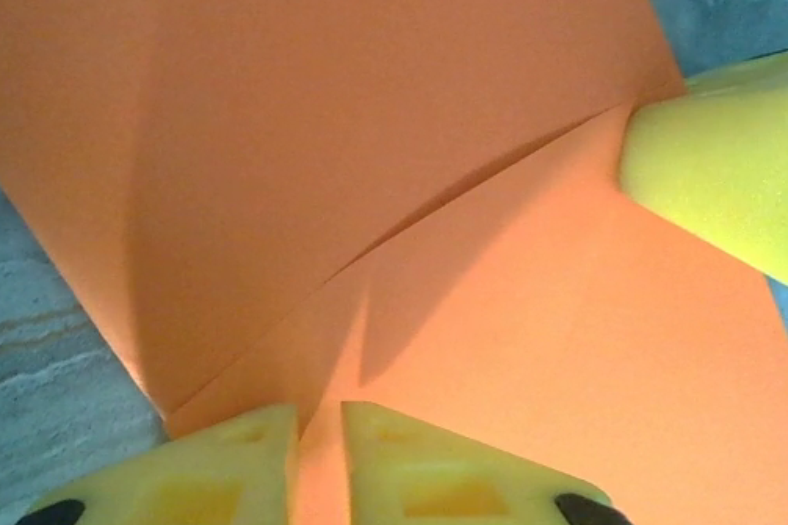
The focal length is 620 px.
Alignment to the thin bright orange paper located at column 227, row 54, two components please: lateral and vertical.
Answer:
left 1.2 cm, up 5.5 cm
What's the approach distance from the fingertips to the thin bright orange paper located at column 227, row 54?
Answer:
1.2 cm
